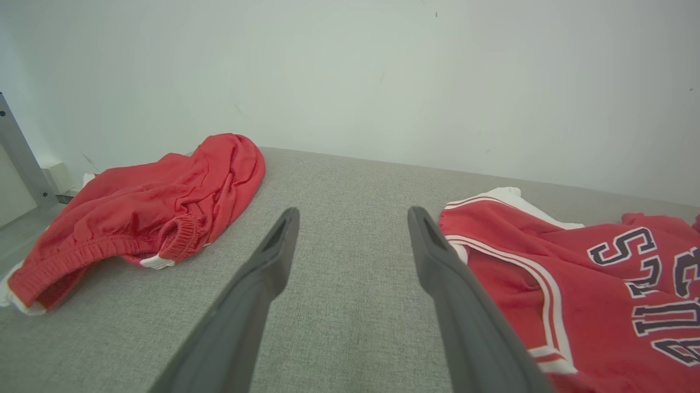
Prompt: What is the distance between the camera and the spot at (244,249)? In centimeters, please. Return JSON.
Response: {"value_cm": 25.1}

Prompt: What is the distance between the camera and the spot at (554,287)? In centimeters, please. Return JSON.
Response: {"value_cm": 21.0}

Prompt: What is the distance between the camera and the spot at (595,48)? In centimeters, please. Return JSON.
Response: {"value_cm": 49.2}

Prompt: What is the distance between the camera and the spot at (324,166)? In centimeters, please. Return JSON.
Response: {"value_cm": 41.7}

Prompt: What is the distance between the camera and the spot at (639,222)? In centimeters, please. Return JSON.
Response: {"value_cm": 26.8}

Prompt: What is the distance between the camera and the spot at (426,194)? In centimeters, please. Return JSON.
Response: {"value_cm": 36.3}

